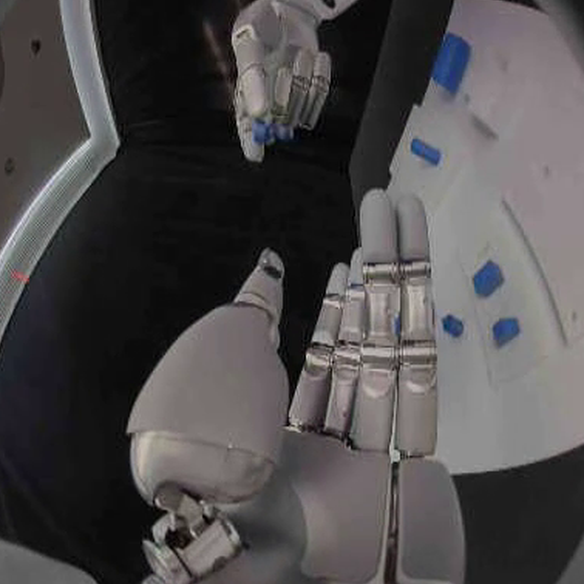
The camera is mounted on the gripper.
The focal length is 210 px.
Input: Let me know the depth of the spot at pixel <162, 308>. Give it in cm. Leave out the unit.
Output: 75.5
Input: Give me the depth of the spot at pixel <201, 209>. Give it in cm. Leave out the unit.
Output: 102.9
Input: How long would a straight line from the spot at pixel <162, 308> to the spot at pixel <201, 209> be? Give it in cm. Leave out the unit.
Output: 49.9
Input: Estimate how far from the lens the spot at pixel <380, 167> is. Give it in cm. Leave out the unit.
Output: 38.8
Input: How far does the spot at pixel <380, 167> sit from the spot at pixel <302, 241>? Give it in cm. Leave out the unit.
Output: 61.6
Input: distance camera the spot at pixel <302, 241>
Give it in cm. Leave out the unit.
Output: 98.8
Input: The spot at pixel <244, 254> or the spot at pixel <363, 179>, which one's closer?
Output: spot at pixel <363, 179>
Input: Depth to the spot at pixel <261, 167>, please. Give it in cm. Leave out the unit.
Output: 123.4
